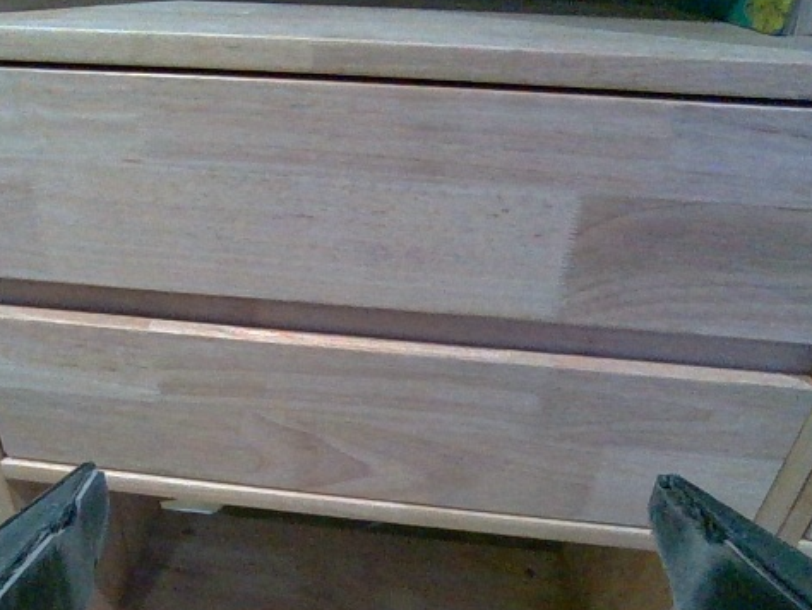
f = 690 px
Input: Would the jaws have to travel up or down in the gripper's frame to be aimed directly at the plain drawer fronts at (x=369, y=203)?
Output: down
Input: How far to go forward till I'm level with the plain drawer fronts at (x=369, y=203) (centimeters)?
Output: 28.3
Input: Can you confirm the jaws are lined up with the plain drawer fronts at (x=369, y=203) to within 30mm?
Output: no
